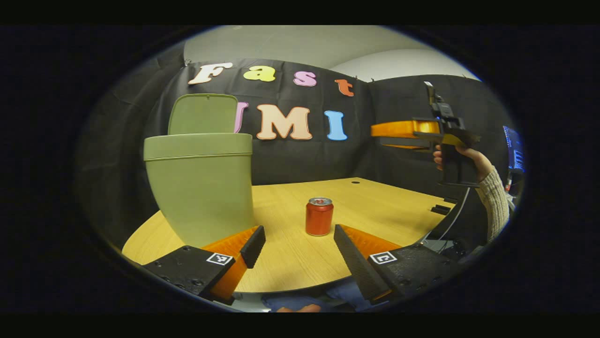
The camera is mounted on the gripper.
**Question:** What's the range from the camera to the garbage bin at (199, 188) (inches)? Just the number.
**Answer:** 7.6

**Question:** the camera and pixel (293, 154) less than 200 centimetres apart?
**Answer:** Yes.

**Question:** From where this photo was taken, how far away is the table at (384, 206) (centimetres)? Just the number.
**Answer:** 49.5

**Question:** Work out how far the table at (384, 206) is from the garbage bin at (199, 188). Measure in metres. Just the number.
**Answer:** 0.589

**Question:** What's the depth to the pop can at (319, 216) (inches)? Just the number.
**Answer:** 12.1

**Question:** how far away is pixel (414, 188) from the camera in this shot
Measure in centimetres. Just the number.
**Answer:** 76.1

